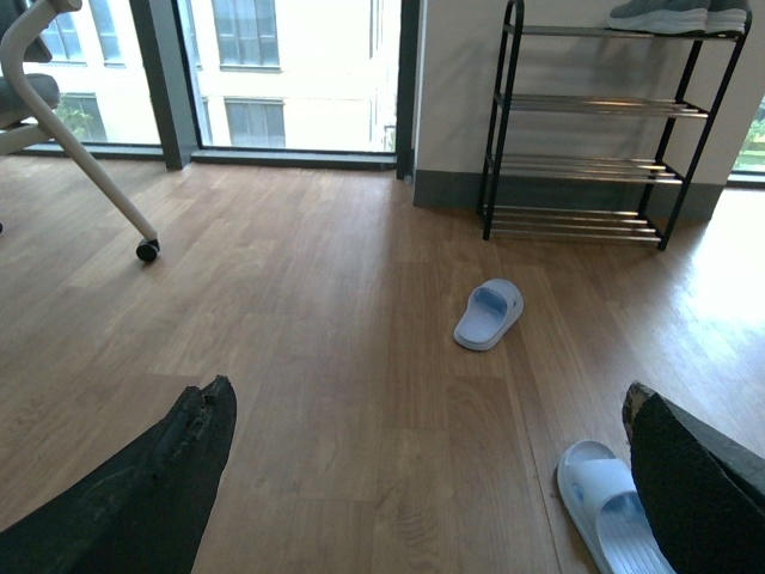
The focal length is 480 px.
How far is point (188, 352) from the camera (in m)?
0.879
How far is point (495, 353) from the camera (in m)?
0.887
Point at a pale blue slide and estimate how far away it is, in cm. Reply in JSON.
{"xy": [599, 493], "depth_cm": 58.1}
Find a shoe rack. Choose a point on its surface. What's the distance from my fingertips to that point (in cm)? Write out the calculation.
Where the fingertips would meet: pixel (423, 394), depth: about 10.2 cm
Shoe rack: pixel (654, 173), depth: about 133.3 cm
Ahead = object depth - fingertip depth = 133.3 - 10.2 = 123.1 cm
Right of the fingertips: about 75.9 cm
Down from the fingertips: about -35.8 cm
Straight-line distance = sqrt(ahead^2 + right^2 + down^2) = sqrt(123.1^2 + 75.9^2 + (-35.8)^2) = 149.0 cm
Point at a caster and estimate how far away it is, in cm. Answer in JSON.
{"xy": [147, 251], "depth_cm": 114.6}
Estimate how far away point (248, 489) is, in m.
0.642
